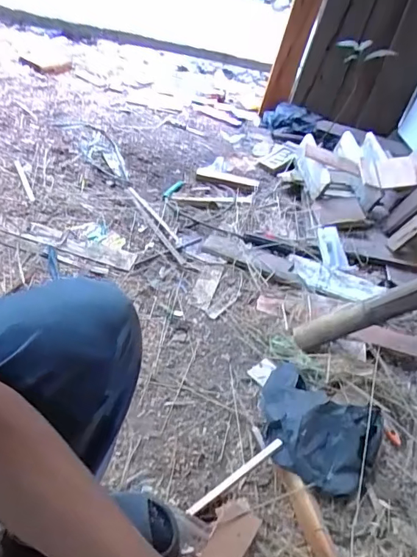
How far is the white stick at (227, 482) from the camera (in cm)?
76.1
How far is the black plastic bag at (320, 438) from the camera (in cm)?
84.1
